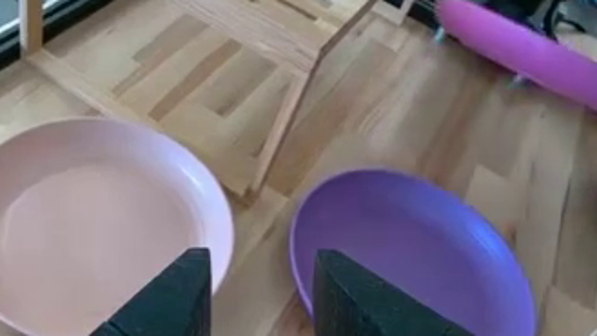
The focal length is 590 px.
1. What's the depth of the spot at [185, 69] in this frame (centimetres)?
Roughly 57.6 centimetres
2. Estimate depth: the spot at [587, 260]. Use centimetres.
Roughly 57.5 centimetres
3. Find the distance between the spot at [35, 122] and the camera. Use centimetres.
Roughly 47.2 centimetres
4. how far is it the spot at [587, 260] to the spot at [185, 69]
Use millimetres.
Roughly 415 millimetres
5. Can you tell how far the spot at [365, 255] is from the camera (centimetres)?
Roughly 49.0 centimetres
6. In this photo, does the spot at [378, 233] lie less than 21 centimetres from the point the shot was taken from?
No
